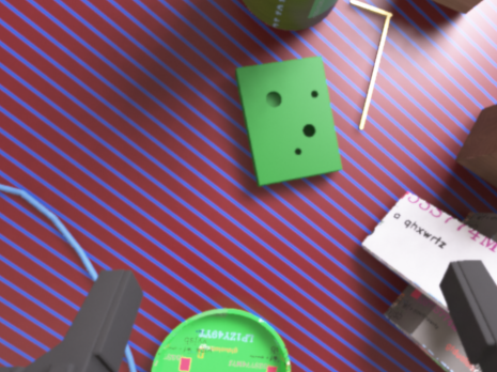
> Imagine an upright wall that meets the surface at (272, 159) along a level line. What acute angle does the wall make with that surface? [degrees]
90°
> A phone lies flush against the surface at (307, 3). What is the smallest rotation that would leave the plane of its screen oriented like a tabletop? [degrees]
90°
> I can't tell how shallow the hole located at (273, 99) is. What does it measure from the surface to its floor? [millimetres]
4 mm
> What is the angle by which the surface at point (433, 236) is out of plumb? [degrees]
48°
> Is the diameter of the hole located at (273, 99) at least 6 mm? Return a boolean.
true
